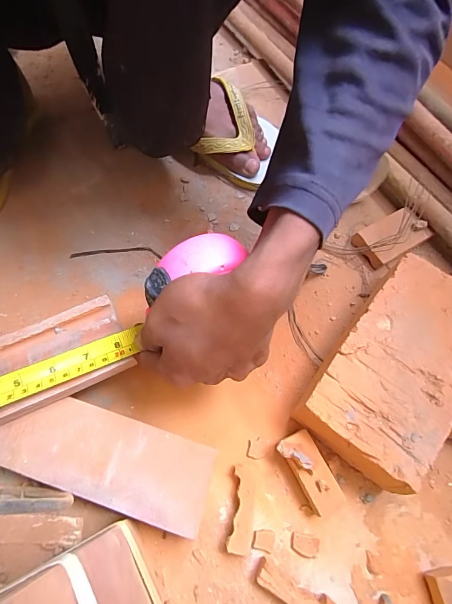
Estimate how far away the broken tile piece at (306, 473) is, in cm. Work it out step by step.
Edge pixels: (288, 435), (334, 512)
Real size ≈ 7.3 cm
Apparent size = √((334 - 288)² + (512 - 435)²) = 90 px
Focal length ≈ 350 px
Depth = focal length · real size / apparent size = 350 · 7.3 / 90 = 28.4 cm
